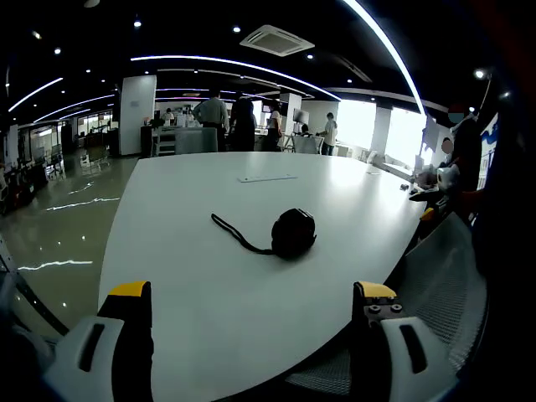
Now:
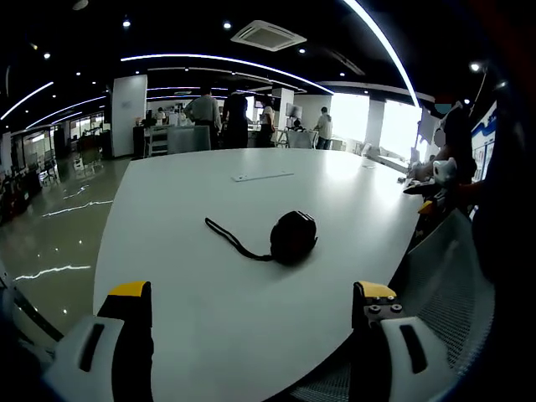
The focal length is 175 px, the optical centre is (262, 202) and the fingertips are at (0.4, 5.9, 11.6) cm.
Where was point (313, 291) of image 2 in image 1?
[311, 285]
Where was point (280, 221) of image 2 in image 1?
[281, 217]
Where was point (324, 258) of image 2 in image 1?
[323, 255]
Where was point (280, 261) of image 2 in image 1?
[281, 256]
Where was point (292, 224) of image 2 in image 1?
[292, 220]
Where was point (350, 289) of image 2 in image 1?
[350, 288]
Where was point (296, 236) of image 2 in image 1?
[296, 232]
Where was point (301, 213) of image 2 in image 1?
[300, 210]
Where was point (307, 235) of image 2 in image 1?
[306, 232]
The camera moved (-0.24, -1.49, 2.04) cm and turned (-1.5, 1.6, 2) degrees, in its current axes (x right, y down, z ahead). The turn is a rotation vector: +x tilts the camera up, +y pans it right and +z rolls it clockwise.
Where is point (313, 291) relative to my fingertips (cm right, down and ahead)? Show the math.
Match in image 1: (311, 285)
Lens distortion: too large to triangulate
Depth ≈ 25.6 cm
Right of the camera ≈ 8.6 cm
Down from the camera ≈ 15.0 cm
Offset = (right, down, depth) − fingertips = (8.6, 15.0, 25.6) − (0.4, 5.9, 11.6) = (8.2, 9.1, 14.0) cm
Is that point where the fingertips would close? no
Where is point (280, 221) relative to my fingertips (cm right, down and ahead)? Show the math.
Match in image 1: (281, 217)
Lens distortion: small
With the camera's turn undone = (281, 217) rotated by (1.5, -1.6, -2) degrees = (276, 212)
Shift in y = 212 − 221 = -9 px, too small to triangulate
Depth ≈ 30.7 cm
Right of the camera = (x − centre x) × depth / focal length = (280 − 262) × 30.7 / 175 = 3.2 cm
Down from the camera = (y − centre y) × depth / focal length = (221 − 202) × 30.7 / 175 = 3.3 cm
Offset = (right, down, depth) − fingertips = (3.2, 3.3, 30.7) − (0.4, 5.9, 11.6) = (2.8, -2.6, 19.1) cm
Is that point where the fingertips would close? no
